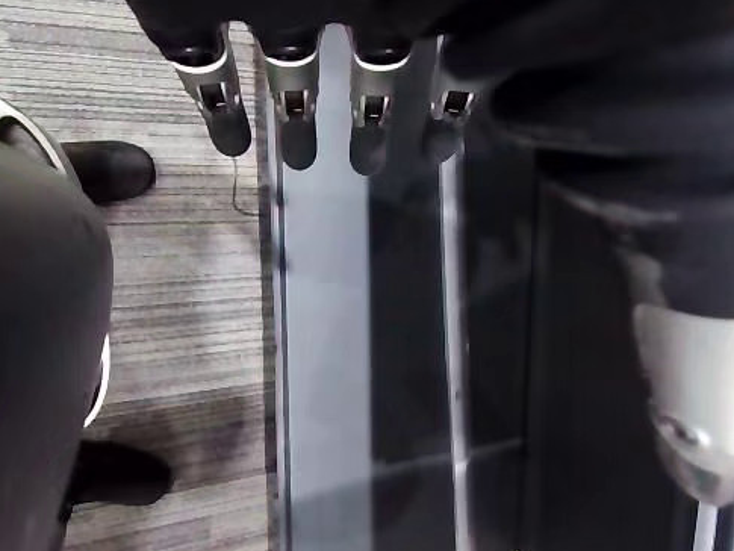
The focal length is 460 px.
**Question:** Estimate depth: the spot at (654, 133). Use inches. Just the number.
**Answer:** 2.6

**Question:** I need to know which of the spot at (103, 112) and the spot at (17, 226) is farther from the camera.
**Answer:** spot at (103, 112)

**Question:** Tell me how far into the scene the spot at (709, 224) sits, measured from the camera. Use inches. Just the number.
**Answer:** 3.0

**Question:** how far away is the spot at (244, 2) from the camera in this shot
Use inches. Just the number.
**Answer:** 3.1

